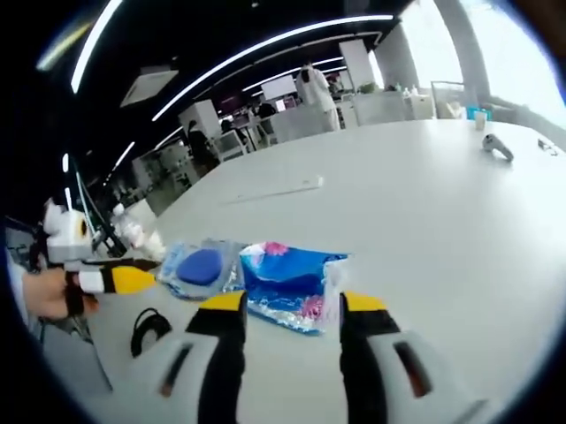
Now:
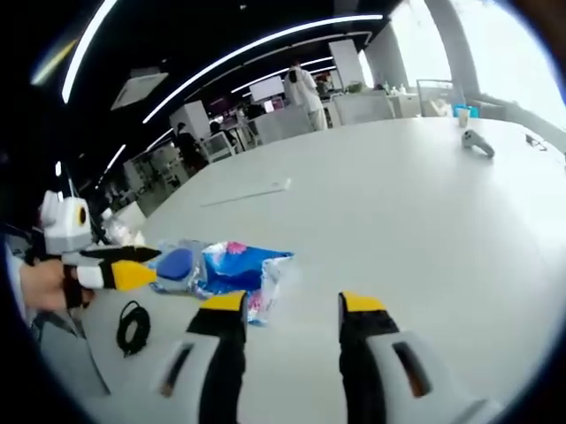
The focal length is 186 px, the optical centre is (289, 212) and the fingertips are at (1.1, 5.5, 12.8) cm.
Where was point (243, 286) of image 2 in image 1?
[292, 292]
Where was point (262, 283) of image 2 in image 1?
[324, 289]
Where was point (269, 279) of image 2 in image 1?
[329, 284]
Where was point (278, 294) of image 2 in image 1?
[335, 299]
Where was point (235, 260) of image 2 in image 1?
[277, 262]
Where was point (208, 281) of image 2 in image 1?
[245, 287]
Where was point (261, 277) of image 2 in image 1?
[322, 282]
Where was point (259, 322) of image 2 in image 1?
[317, 332]
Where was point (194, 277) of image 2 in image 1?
[229, 283]
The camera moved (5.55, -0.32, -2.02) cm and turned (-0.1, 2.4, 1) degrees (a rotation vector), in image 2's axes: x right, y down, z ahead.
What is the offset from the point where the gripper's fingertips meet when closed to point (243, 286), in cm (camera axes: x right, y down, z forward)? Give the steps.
In image 1: (292, 292)
Lens distortion: too large to triangulate
Depth by eye ≈ 21.6 cm
Right of the camera ≈ -5.8 cm
Down from the camera ≈ 9.4 cm
Offset = (right, down, depth) − fingertips = (-5.8, 9.4, 21.6) − (1.1, 5.5, 12.8) = (-6.9, 3.9, 8.8) cm
Would closing now pinch that exact spot? no
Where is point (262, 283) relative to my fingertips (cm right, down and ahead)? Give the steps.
In image 1: (324, 289)
Lens distortion: too large to triangulate
Depth by eye ≈ 19.7 cm
Right of the camera ≈ -3.1 cm
Down from the camera ≈ 8.1 cm
Offset = (right, down, depth) − fingertips = (-3.1, 8.1, 19.7) − (1.1, 5.5, 12.8) = (-4.2, 2.6, 6.9) cm
Would closing now pinch that exact spot? no
